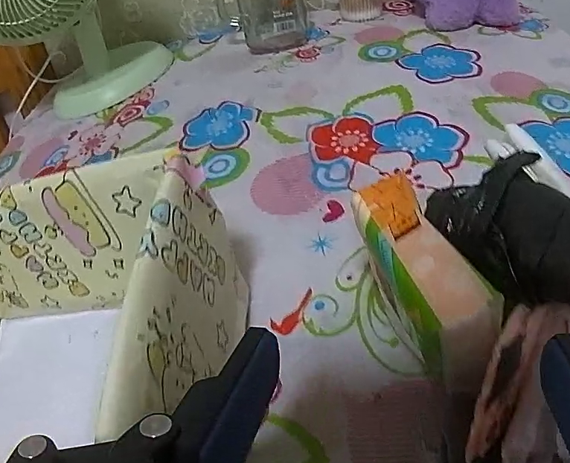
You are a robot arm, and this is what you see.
i need the depth for the surface at (379, 454)
Roughly is fine.
=> 18 centimeters
I need to know which of the surface at (307, 190) and the surface at (230, 304) is farther from the camera.
=> The surface at (307, 190)
Which lies at the greater depth: the surface at (260, 228) or the surface at (223, 425)?
=> The surface at (260, 228)
Compute the depth of the surface at (172, 59) in camera coordinates. Roughly is fine.
=> 56 centimeters
What's the as-the-crow-flies distance from the surface at (307, 190) to the surface at (172, 59)? Roughly is fine.
=> 36 centimeters
Based on this photo, what's the distance between the surface at (230, 304) and the surface at (379, 454)? Roughly is fine.
=> 9 centimeters
